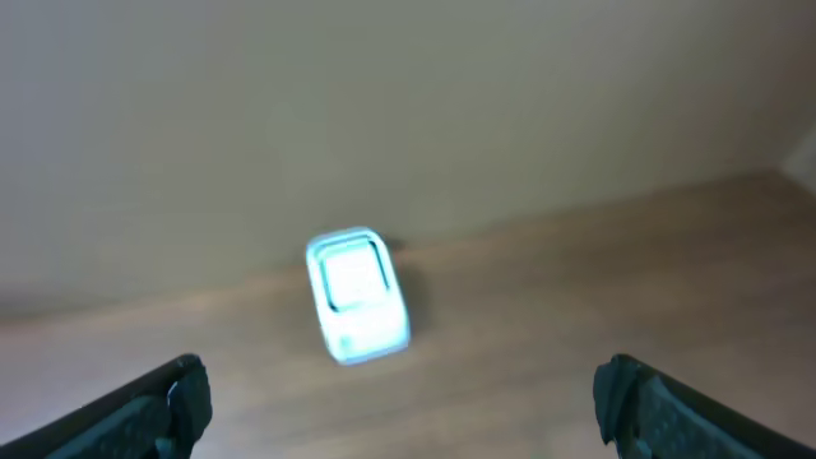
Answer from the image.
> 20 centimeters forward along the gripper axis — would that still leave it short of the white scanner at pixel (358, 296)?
yes
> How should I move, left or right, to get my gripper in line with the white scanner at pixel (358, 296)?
left
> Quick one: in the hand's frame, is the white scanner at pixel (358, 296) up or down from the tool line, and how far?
down: 19.5 centimeters
